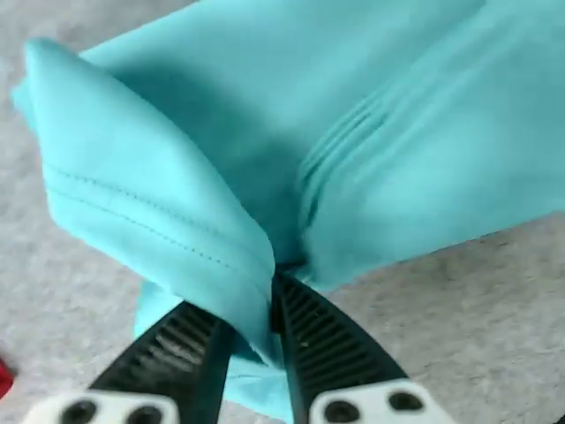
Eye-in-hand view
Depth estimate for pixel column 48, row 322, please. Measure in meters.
0.217 metres
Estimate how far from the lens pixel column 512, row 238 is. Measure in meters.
0.188 metres
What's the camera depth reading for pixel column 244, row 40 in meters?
0.139 metres
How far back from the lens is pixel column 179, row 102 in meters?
0.150 metres
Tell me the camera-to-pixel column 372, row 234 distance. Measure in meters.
0.168 metres
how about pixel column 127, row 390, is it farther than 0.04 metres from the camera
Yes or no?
yes
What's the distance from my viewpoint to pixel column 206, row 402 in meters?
0.084 metres
